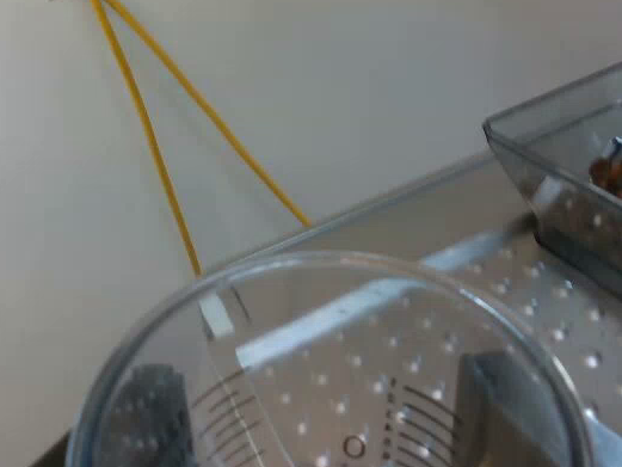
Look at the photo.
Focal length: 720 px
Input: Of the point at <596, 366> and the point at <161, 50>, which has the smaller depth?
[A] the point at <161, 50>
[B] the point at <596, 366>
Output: B
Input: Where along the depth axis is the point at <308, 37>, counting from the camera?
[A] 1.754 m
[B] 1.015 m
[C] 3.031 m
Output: B
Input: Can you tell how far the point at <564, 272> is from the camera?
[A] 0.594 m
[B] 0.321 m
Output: B
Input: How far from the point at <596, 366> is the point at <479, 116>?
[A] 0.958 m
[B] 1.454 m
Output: A
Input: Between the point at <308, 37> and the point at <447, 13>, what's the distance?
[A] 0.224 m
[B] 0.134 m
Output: A
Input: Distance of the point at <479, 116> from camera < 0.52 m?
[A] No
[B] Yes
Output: A
